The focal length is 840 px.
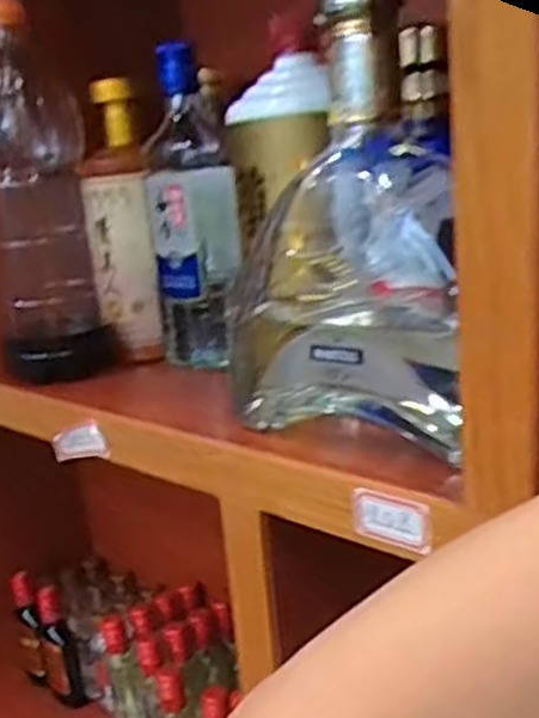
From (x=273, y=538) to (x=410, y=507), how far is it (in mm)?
107

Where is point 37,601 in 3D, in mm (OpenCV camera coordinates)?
(-283, 296, 992)

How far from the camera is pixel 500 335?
1.092 feet

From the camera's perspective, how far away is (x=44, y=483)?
1150mm

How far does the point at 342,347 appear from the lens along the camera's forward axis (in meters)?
0.432

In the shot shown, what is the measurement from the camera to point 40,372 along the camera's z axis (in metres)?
0.716

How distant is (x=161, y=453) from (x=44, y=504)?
748 mm

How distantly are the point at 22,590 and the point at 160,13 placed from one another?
677mm

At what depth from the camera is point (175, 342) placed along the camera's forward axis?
2.264 ft

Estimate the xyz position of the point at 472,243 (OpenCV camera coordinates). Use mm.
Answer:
(78, -44, 332)

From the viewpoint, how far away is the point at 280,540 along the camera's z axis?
47.1 centimetres

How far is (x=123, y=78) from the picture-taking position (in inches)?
28.01

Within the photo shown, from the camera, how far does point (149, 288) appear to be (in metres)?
0.693

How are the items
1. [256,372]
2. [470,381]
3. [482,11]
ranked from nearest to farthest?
[482,11]
[470,381]
[256,372]

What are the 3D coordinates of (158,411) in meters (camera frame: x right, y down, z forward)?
(-0.092, 0.044, 0.687)

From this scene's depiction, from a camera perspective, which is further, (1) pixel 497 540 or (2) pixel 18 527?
(2) pixel 18 527

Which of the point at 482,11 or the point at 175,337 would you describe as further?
the point at 175,337

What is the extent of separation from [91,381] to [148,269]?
0.102 meters

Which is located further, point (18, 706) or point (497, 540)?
point (18, 706)

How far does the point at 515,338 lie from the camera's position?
329 millimetres

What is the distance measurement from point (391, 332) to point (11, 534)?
0.959 m

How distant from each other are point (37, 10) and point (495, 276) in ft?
1.536

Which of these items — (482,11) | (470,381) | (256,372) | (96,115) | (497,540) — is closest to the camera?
(497,540)
